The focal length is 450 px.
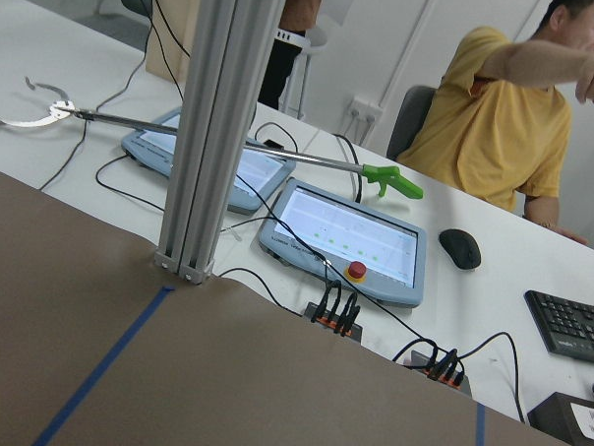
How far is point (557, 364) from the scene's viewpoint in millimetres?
795

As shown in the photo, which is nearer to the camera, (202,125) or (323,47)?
(202,125)

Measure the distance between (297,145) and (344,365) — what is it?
66.3cm

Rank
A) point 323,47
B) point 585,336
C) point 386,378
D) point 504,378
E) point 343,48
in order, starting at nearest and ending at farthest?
point 386,378 < point 504,378 < point 585,336 < point 323,47 < point 343,48

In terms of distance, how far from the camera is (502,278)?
93.7 centimetres

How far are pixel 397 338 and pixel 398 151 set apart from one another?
33.96 inches

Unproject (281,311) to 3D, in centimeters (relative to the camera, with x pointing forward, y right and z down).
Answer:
(56.8, -1.9, 11.0)

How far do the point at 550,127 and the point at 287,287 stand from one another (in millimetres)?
1006

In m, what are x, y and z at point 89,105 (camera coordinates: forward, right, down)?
(0.960, -0.441, -0.248)

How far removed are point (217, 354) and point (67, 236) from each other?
0.239m

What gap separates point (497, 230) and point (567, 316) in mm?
258

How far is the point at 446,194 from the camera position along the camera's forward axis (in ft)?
3.709

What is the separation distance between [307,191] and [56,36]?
31.04 inches

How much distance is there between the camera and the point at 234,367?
49.4 centimetres

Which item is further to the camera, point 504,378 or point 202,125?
point 504,378

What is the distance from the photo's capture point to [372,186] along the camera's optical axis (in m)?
1.049

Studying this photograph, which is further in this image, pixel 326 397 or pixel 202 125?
pixel 326 397

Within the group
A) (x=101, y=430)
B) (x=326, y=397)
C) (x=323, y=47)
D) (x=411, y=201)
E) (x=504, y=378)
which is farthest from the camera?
(x=323, y=47)

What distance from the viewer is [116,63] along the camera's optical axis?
113.7cm

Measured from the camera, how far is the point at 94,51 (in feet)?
3.761

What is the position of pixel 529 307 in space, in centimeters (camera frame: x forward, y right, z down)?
(88.7, 45.3, 16.5)

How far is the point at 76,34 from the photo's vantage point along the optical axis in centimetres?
118.7

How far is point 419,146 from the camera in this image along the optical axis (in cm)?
134.9
